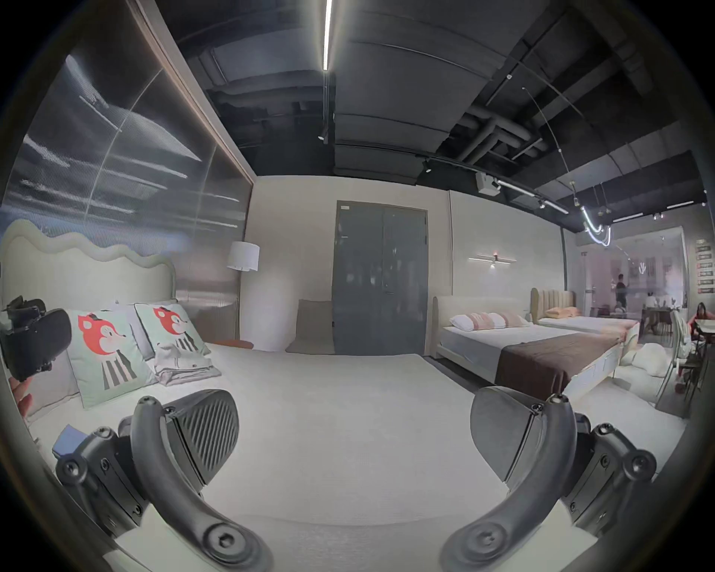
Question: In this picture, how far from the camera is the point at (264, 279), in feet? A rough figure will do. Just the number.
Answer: 9

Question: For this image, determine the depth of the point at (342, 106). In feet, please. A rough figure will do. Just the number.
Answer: 5

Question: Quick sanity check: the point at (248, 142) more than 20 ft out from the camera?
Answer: No

